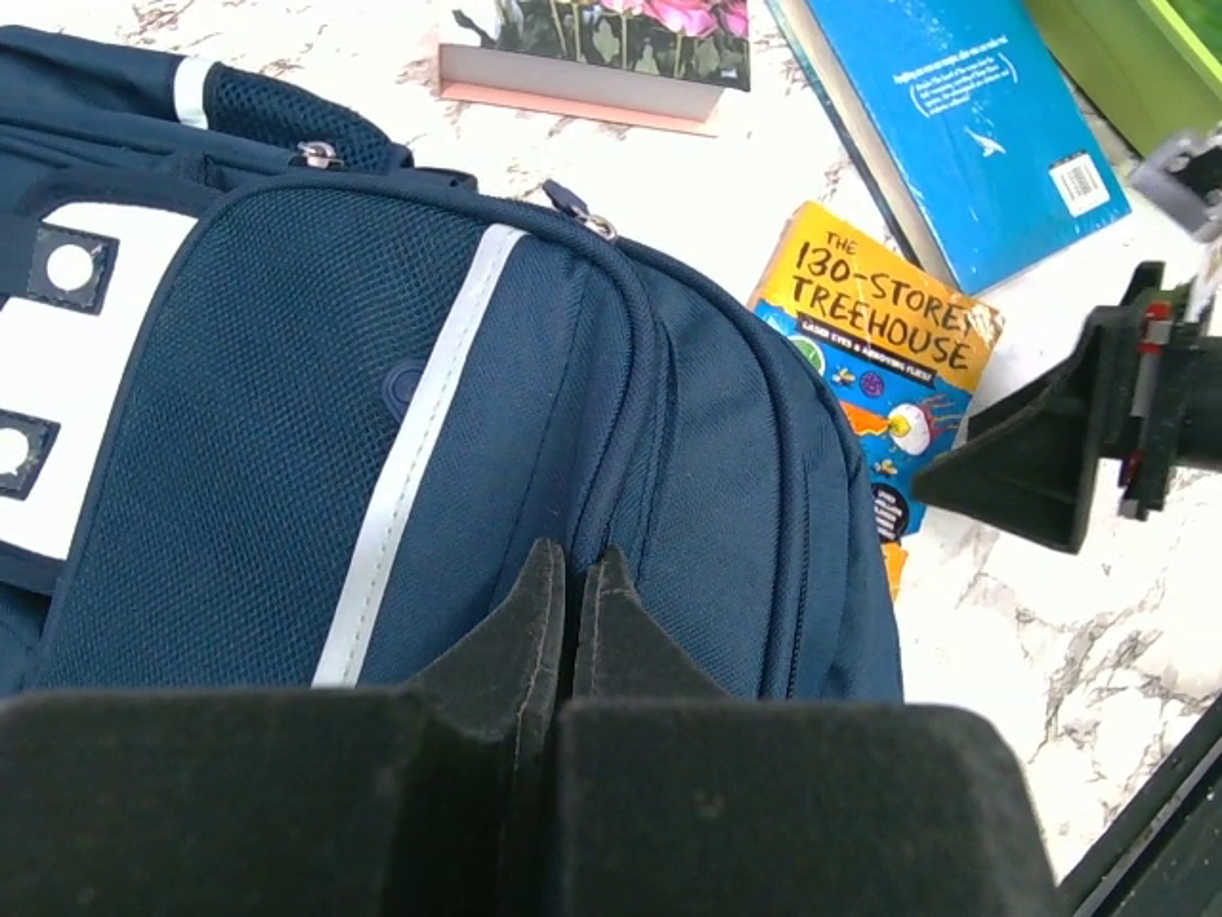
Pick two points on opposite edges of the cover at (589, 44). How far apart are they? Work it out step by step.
Real size ≈ 13.6 cm
Endpoints: (480, 44), (747, 44)
Apparent size = 747 − 480 = 267 px
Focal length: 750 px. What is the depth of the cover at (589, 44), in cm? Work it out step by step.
Distance = focal length × real size / apparent size = 750 × 13.6 / 267 = 38.2 cm
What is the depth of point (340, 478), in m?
0.159
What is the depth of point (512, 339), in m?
0.168
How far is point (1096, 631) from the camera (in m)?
0.440
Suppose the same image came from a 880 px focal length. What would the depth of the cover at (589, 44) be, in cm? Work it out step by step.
Distance = focal length × real size / apparent size = 880 × 13.6 / 267 = 44.8 cm
